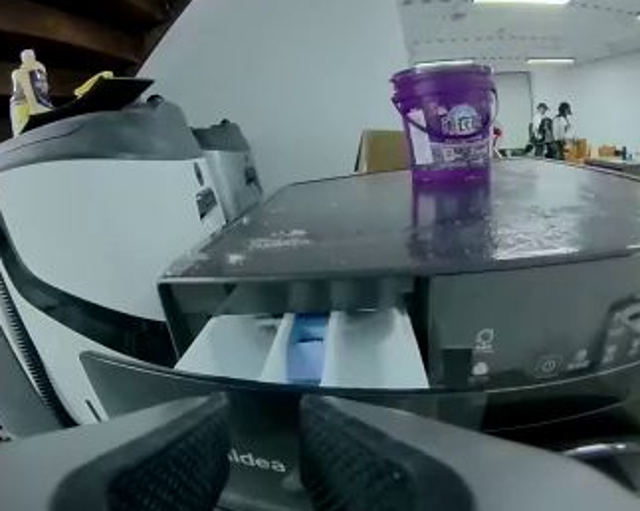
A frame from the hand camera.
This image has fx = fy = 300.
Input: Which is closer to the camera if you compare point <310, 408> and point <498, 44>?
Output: Point <310, 408>.
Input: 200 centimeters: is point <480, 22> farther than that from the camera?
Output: Yes.
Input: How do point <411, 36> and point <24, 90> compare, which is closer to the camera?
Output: Point <24, 90>.
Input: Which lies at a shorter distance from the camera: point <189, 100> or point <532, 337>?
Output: Point <532, 337>.
